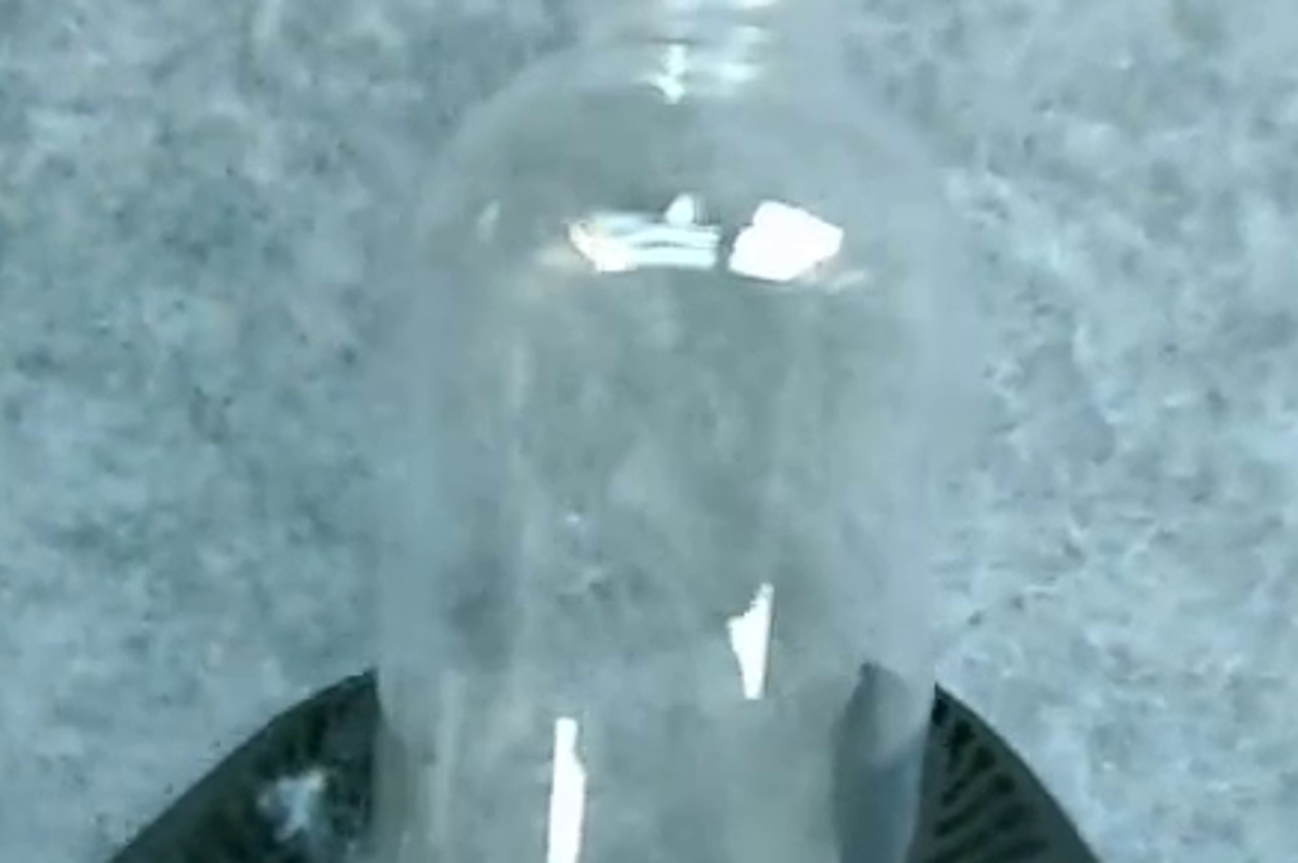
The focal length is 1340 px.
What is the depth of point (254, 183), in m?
0.113
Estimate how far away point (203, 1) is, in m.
0.110
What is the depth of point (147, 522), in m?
0.118
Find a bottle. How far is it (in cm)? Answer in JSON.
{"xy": [677, 358], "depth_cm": 11.0}
